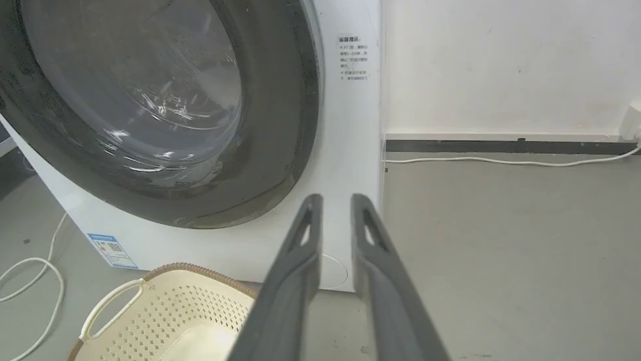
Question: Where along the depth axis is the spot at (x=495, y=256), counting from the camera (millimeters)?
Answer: Roughly 673 millimeters.

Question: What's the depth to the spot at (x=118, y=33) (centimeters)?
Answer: About 41.6 centimeters from the camera.

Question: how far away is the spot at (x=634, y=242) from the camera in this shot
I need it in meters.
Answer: The spot at (x=634, y=242) sits about 0.651 meters away.

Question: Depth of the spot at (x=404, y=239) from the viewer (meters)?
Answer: 0.740 meters.

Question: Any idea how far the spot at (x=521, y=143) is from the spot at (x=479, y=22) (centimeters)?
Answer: roughly 36.7 centimeters

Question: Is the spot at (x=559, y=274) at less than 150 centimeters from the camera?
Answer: yes

